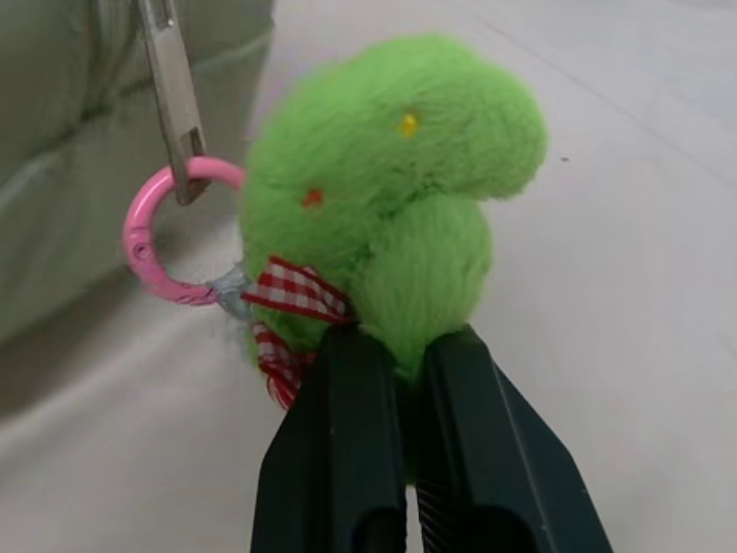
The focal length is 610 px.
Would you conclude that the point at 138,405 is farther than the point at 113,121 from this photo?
Yes

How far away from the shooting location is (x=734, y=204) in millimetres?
270

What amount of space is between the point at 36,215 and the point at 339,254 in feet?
0.241

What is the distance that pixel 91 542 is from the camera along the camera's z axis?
0.427ft

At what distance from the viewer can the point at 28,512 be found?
0.130m

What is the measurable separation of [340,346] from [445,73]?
0.123 ft

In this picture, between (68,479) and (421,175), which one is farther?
(68,479)

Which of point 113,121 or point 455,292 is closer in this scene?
point 455,292

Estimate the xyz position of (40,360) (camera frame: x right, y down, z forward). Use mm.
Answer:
(-81, 21, 145)

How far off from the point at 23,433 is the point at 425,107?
4.76 inches

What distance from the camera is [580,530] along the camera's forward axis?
62 millimetres

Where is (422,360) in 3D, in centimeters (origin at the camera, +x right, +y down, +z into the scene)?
(0.7, 1.1, 8.2)

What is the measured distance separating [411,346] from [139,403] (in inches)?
3.73

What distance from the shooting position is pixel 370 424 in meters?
0.068

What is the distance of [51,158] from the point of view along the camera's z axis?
0.370 feet

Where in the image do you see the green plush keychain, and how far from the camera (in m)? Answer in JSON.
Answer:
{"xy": [393, 189], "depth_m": 0.080}

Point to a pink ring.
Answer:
[170, 235]

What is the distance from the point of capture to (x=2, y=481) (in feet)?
0.430

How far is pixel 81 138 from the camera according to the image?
11.6 cm
